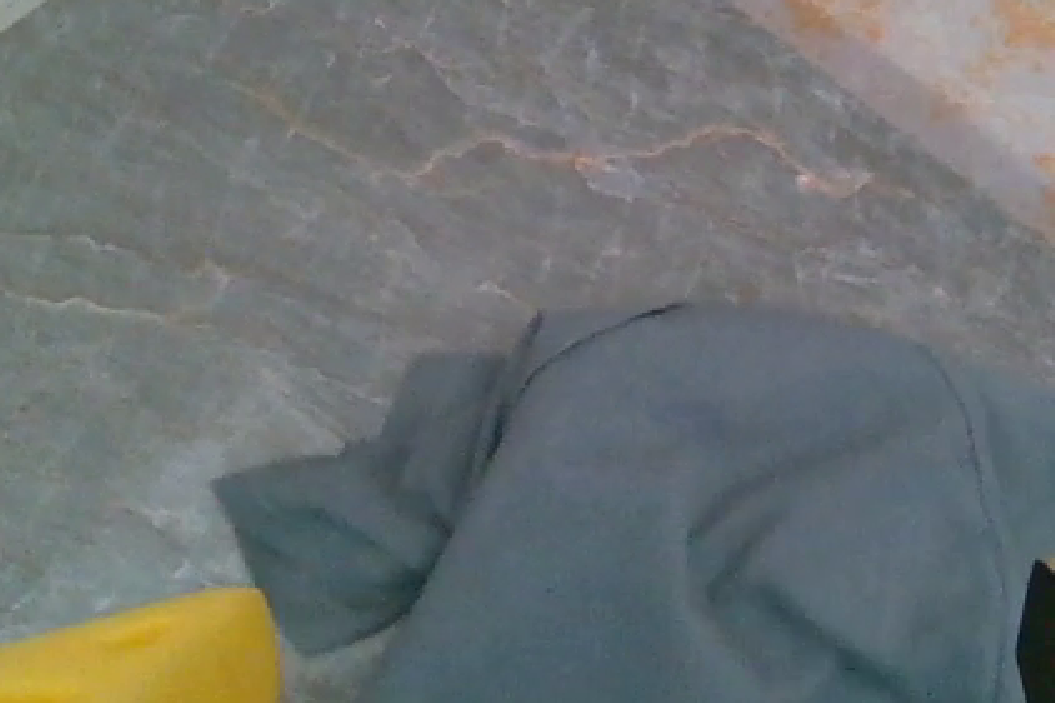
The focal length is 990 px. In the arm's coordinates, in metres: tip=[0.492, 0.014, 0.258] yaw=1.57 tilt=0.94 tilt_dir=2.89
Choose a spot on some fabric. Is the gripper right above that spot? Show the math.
Fabric: pixel (703, 559)
Spot straight below the gripper: (406, 687)
Error right in the picture ≈ 0.097 m
Error up in the picture ≈ 0.041 m
Picture right, in the arm's axes = (cos(yaw), sin(yaw)) = (cos(1.57), sin(1.57)) = (0.001, 1.000)
Picture up, in the arm's axes = (-sin(yaw), cos(yaw)) = (-1.000, 0.001)
Move = error right × picture right + error up × picture up = 0.097 × (0.001, 1.000) + 0.041 × (-1.000, 0.001) = (-0.041, 0.097) m
Goal = tip + move = (0.492, 0.014) + (-0.041, 0.097) = (0.451, 0.111) m
Distance to move = √((-0.041)² + 0.097²) = 0.105 m
Lined up (within 0.02 m)? 0.105 ≥ 0.02, so no
